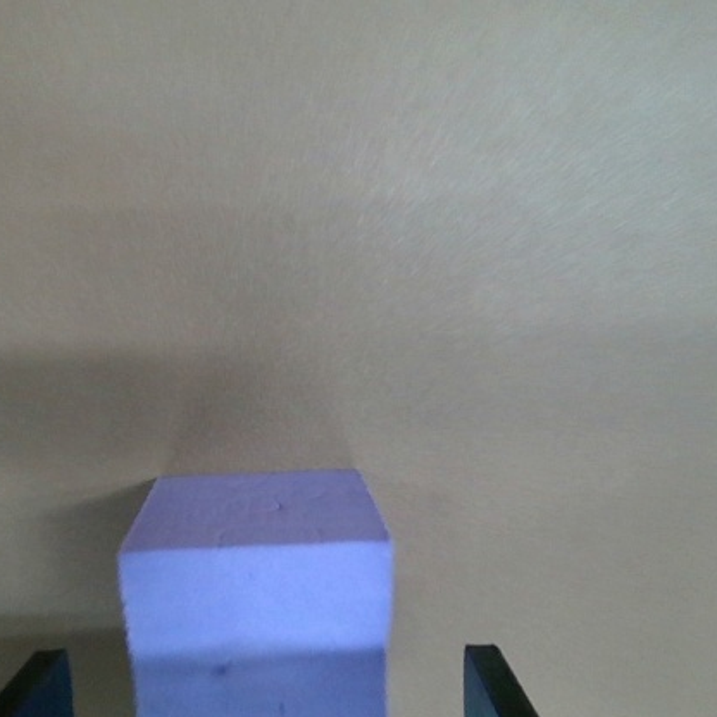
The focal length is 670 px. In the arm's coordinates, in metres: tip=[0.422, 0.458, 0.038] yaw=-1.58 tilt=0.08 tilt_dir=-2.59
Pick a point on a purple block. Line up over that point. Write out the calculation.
Purple block: pixel (259, 662)
Where the gripper would land: (268, 659)
Gap right in the picture: about -0.002 m
Gap up in the picture: about 0.010 m
Picture right, in the arm's axes = (cos(yaw), sin(yaw)) = (cos(-1.58), sin(-1.58)) = (-0.009, -1.000)
Picture up, in the arm's axes = (-sin(yaw), cos(yaw)) = (1.000, -0.009)
Move = gap right * picture right + gap up * picture up = -0.002 * (-0.009, -1.000) + 0.010 * (1.000, -0.009) = (0.010, 0.002) m
Goal = tip + move = (0.422, 0.458) + (0.010, 0.002) = (0.432, 0.460) m
Length of the move = sqrt(0.010^2 + 0.002^2) = 0.010 m
Lined up before moving (within 0.02 m)? 0.010 < 0.02, so yes
